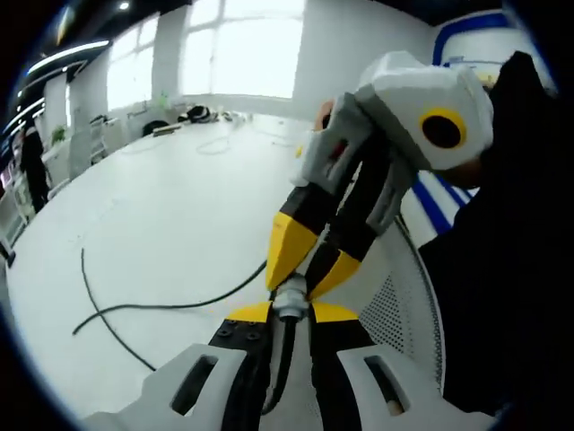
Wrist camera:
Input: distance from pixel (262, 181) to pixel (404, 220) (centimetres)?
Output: 185.2 cm.
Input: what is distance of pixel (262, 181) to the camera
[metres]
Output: 0.655 m.
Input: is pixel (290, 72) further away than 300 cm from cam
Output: No.
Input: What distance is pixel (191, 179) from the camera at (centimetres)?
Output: 60.8 cm.
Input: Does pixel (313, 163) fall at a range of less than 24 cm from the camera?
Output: Yes.
